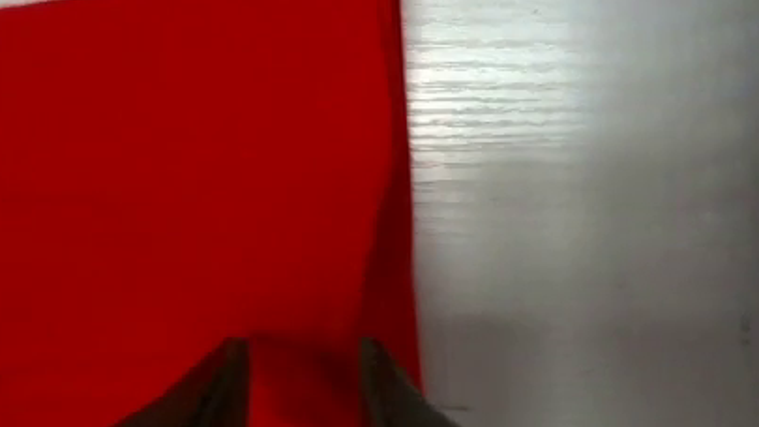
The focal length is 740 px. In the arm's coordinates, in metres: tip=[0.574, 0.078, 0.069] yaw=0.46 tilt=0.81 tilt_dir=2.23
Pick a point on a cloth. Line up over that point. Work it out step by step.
Cloth: pixel (4, 214)
Going straight down, the gripper lands at: (345, 318)
Gap right in the image ≈ -0.098 m
Gap up in the image ≈ 0.026 m
Image right, in the arm's axes = (cos(yaw), sin(yaw)) = (cos(0.46), sin(0.46)) = (0.896, 0.444)
Image up, in the arm's axes = (-sin(yaw), cos(yaw)) = (-0.444, 0.896)
Move = gap right × image right + gap up × image up = -0.098 × (0.896, 0.444) + 0.026 × (-0.444, 0.896) = (-0.099, -0.020) m
Goal = tip + move = (0.574, 0.078) + (-0.099, -0.020) = (0.475, 0.058) m
Distance to move = √((-0.099)² + (-0.020)²) = 0.101 m
Lined up to begin with (within 0.02 m)? 0.101 ≥ 0.02, so no
